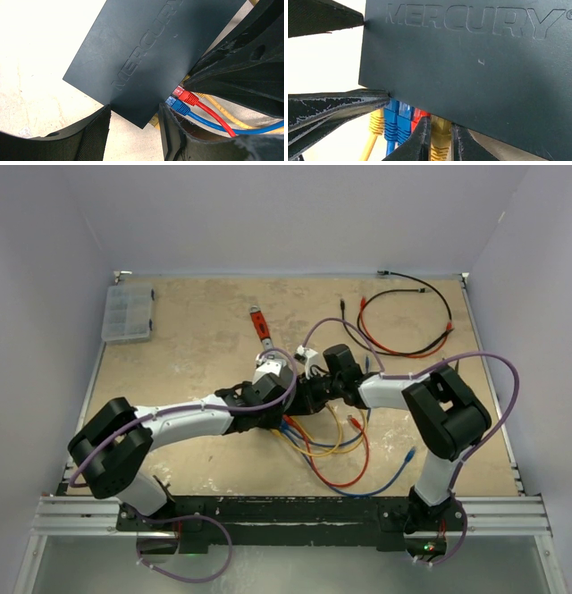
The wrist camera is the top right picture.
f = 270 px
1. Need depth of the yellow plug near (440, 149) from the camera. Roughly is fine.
6 in
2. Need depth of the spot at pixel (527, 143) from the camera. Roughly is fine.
4 in
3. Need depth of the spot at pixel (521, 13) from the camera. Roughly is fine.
4 in
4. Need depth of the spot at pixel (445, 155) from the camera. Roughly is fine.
6 in
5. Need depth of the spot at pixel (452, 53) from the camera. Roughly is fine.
5 in
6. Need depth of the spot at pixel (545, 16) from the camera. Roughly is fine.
4 in
